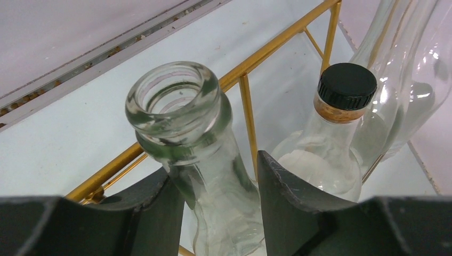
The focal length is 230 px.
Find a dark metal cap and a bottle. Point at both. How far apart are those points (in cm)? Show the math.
Dark metal cap: at (347, 82), depth ≈ 11.7 cm
Bottle: at (314, 154), depth ≈ 16.5 cm
Gap across the image ≈ 4.2 cm
Depth gap = 16.5 - 11.7 = 4.8 cm
Straight-line distance = √(gap across the image² + depth gap²) = √(4.2² + 4.8²) = 6.4 cm
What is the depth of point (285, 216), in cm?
7.5
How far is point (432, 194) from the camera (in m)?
0.47
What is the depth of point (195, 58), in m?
0.32
